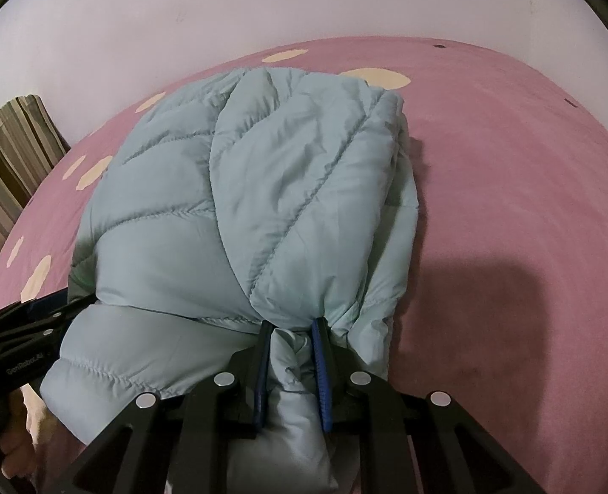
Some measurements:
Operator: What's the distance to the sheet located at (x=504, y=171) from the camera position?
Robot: approximately 16.3 centimetres
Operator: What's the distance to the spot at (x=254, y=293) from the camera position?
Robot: approximately 10.8 centimetres
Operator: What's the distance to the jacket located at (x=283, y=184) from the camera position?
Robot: approximately 11.4 centimetres
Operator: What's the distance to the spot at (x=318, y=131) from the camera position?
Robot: approximately 12.2 centimetres
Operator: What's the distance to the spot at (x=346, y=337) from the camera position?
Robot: approximately 10.3 centimetres
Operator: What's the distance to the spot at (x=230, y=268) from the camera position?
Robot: approximately 11.6 centimetres
